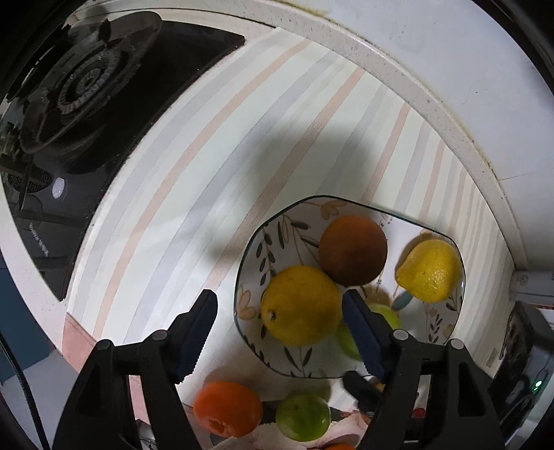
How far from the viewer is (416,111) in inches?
8.66

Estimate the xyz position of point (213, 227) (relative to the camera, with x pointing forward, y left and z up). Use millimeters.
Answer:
(177, 56, 7)

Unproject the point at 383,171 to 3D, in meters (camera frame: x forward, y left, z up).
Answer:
(0.205, -0.114, 0.070)

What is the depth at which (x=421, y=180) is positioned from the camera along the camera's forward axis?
214 mm

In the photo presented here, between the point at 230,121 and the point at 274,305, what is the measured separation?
0.17m

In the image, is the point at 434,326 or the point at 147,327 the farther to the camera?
the point at 434,326

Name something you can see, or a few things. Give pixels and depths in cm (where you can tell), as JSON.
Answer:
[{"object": "floral bowl", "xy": [253, 249], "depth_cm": 15.4}, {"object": "striped mat", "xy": [194, 180], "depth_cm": 17.5}, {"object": "gas stove", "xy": [80, 87]}, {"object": "brown-orange fruit", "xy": [352, 249], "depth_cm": 14.1}, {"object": "big lemon", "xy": [301, 305], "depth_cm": 13.4}]

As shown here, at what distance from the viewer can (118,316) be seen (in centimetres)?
15.7

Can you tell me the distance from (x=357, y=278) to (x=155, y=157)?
0.21 m

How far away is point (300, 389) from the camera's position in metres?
0.18

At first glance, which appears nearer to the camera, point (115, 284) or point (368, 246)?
point (368, 246)

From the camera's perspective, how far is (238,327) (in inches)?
5.81

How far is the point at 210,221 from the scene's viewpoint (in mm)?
176

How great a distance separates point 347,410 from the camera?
0.19 metres

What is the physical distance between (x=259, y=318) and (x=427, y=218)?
221 mm

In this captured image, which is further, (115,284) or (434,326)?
(434,326)

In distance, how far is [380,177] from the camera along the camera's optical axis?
0.20 metres

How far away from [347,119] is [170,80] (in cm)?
20.8
